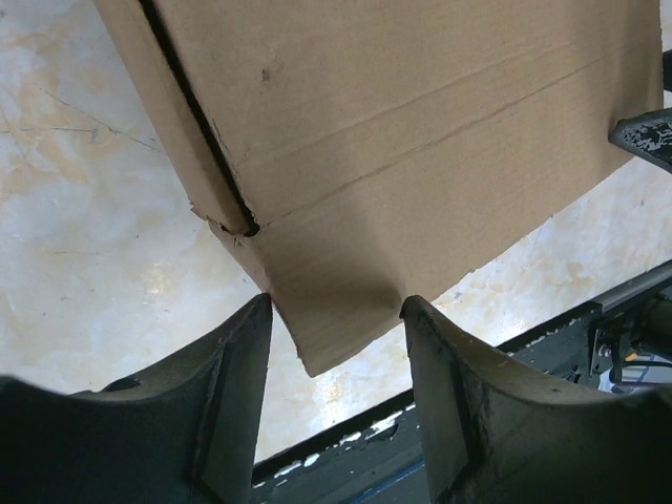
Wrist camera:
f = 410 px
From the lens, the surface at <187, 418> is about 6.8 centimeters away.
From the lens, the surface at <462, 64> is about 14.4 centimeters away.
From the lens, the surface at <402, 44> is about 12.9 centimeters away.
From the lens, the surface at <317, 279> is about 13.3 centimeters away.
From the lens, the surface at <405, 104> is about 13.4 centimeters away.
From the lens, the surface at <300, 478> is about 28.3 centimeters away.
